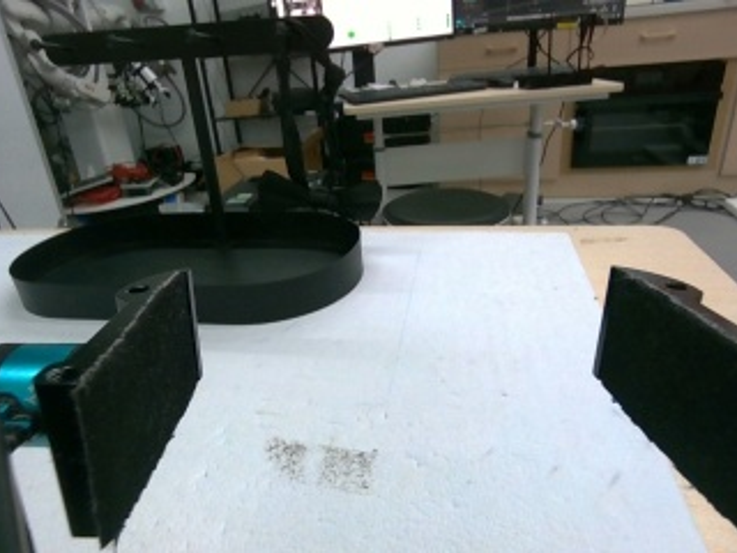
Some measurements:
The distance between the camera and the point at x=627, y=222 comes out to 224.6 centimetres.
Seen from the camera, of the point at x=636, y=369 and the point at x=160, y=49 the further one is the point at x=160, y=49.
Looking at the point at x=689, y=100 and the point at x=93, y=277, what sits nearer the lens is the point at x=93, y=277.
The point at x=553, y=259 has a depth from the camera of 40.2 centimetres.
Measured in 3D, the distance from the point at x=553, y=109 to the point at x=627, y=222 is 60.9 centimetres.
